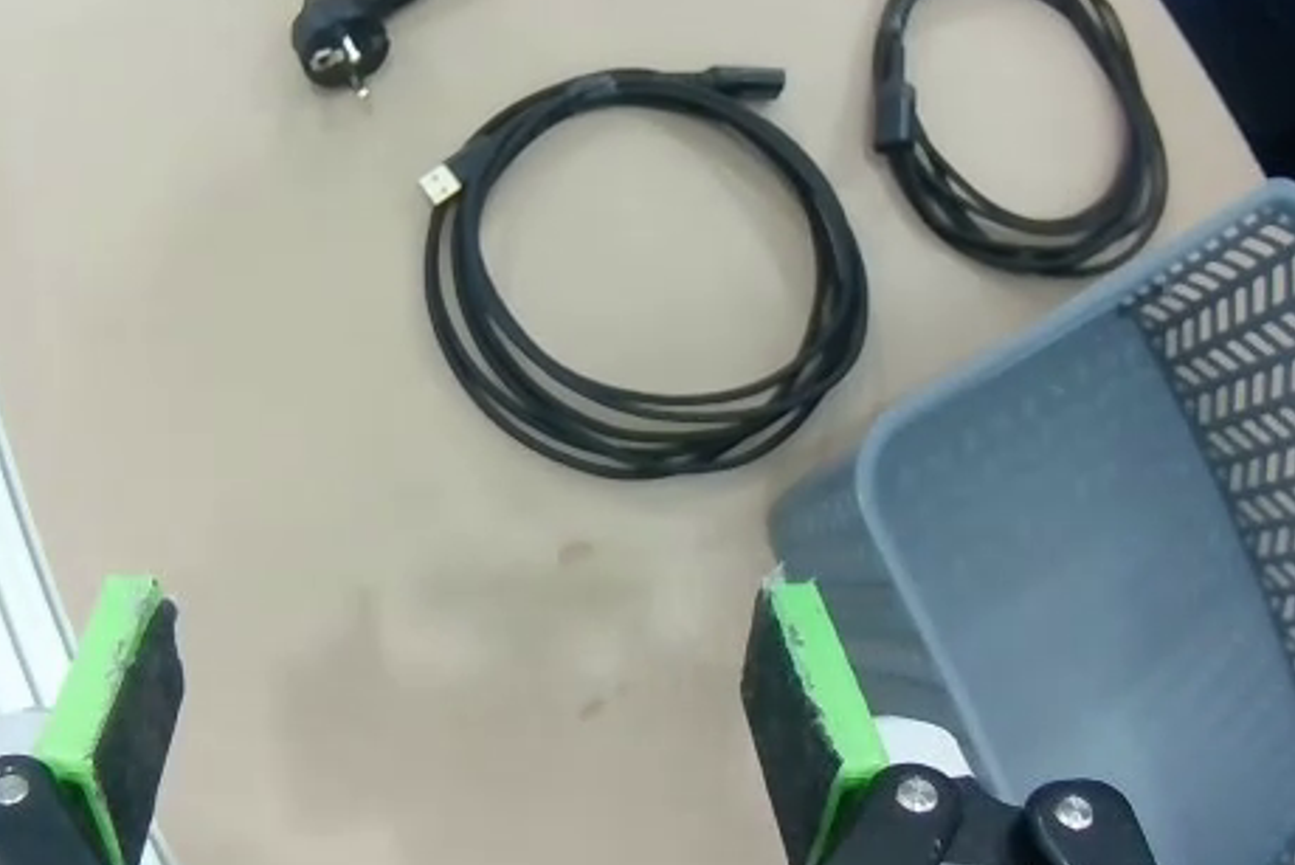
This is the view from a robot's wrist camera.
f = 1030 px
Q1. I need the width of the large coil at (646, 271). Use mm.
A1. 167

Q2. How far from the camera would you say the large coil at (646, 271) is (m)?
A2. 0.405

